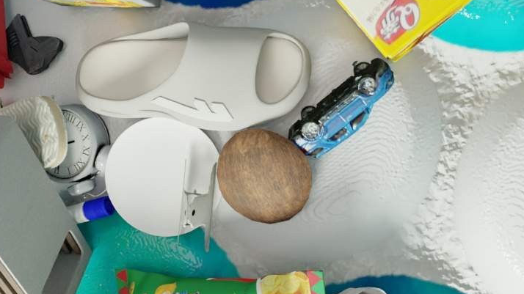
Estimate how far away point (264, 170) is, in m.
0.68
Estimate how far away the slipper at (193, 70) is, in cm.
69.8
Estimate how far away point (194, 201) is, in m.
0.70
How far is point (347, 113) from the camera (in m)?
0.64
